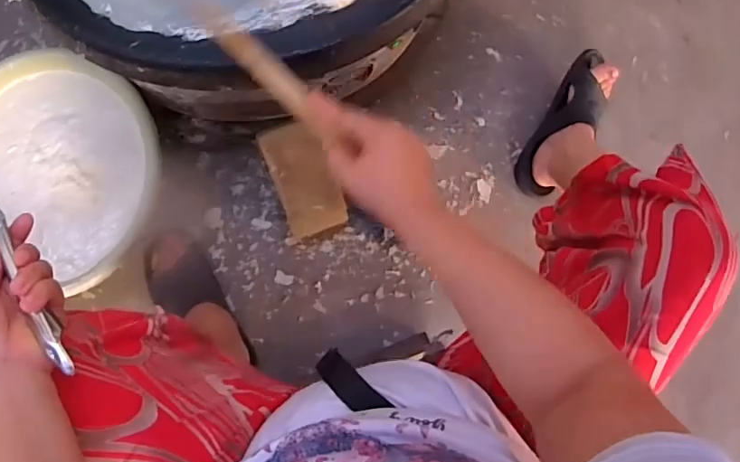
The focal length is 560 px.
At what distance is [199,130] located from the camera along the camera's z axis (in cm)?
73.7

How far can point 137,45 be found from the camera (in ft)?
1.64

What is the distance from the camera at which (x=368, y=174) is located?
460 mm

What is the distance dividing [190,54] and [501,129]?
0.53m

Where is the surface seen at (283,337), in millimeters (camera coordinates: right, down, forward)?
(-119, 154, 791)

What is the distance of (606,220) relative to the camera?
1.862 ft

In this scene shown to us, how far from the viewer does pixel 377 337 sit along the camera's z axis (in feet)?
2.66

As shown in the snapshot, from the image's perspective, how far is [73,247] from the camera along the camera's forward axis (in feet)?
2.19

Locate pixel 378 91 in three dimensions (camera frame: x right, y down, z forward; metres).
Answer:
(0.017, -0.207, 0.828)

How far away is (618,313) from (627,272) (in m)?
0.04

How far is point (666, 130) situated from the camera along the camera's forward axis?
956 millimetres

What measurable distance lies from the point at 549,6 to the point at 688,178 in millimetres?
509

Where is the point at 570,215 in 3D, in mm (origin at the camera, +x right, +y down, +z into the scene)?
(248, -11, 651)

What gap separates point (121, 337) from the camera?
0.41m

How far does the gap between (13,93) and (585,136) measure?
32.61 inches

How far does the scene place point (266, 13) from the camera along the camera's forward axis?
19.97 inches
